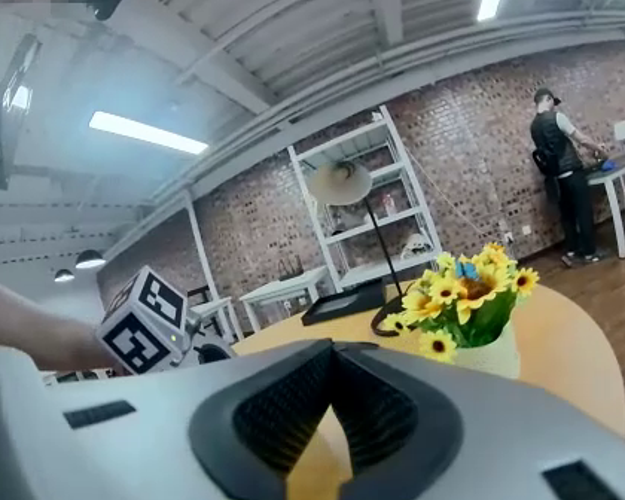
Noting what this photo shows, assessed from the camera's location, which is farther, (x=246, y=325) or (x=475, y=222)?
(x=246, y=325)

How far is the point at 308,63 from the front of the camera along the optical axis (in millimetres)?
2016

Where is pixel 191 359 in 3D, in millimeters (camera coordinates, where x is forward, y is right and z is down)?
(231, -138, 125)

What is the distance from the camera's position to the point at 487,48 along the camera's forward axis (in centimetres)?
155.6

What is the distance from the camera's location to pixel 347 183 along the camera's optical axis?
1.756 ft

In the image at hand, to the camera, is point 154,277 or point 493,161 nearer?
point 154,277

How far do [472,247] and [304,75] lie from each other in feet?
9.032

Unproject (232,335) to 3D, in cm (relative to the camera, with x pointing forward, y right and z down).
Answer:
(334.2, -123.3, 133.1)

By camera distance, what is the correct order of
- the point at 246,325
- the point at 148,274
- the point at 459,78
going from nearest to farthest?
the point at 148,274 → the point at 459,78 → the point at 246,325

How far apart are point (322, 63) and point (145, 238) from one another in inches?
182.94

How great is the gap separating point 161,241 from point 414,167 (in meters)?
4.494

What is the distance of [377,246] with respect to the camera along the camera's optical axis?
8.044 ft

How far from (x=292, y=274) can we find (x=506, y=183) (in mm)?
2521

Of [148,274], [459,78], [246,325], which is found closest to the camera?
[148,274]

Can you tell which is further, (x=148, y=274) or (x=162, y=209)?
(x=162, y=209)

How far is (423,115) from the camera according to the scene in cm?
205.1

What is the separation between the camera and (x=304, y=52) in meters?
1.850

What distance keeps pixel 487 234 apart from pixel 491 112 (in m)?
1.371

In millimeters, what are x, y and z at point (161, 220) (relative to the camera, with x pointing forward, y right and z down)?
(3889, -2900, -500)

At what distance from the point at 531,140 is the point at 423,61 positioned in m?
1.493

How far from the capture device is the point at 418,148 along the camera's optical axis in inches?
84.08

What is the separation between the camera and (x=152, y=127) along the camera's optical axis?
1539mm

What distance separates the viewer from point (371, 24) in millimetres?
1575
